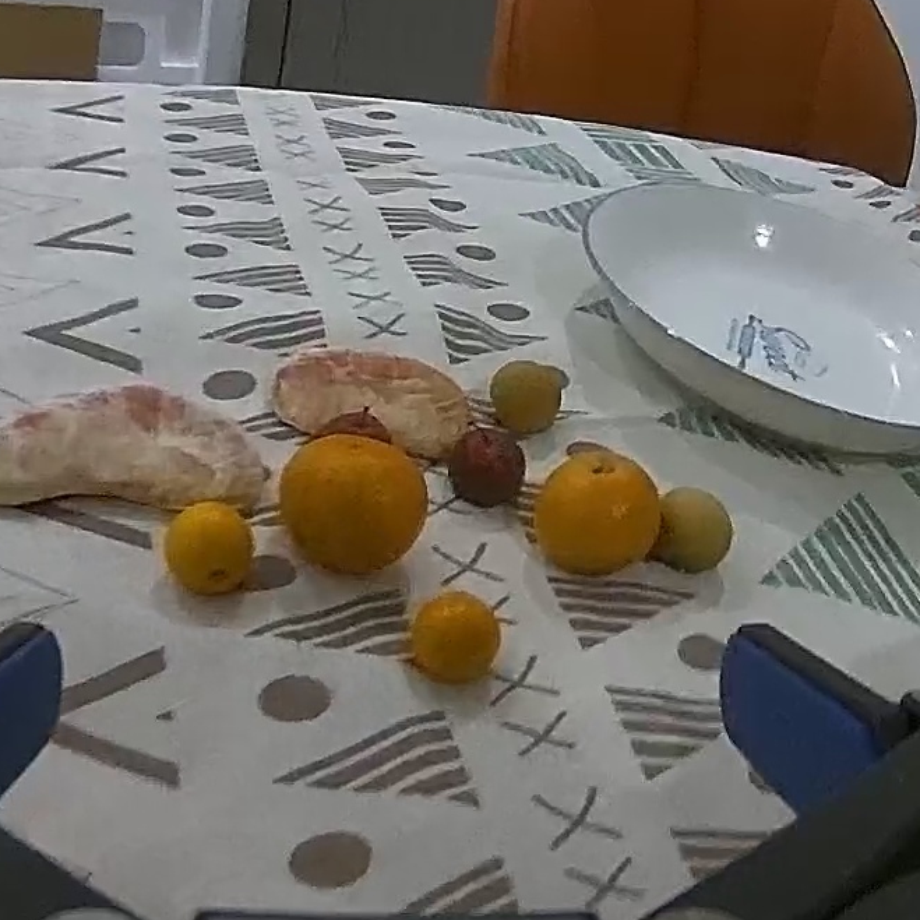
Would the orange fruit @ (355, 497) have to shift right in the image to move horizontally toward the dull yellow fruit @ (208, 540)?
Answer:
No.
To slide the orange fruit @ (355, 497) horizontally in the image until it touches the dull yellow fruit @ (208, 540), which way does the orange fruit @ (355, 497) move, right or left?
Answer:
Left.
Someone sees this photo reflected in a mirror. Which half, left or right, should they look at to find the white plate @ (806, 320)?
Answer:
Left.
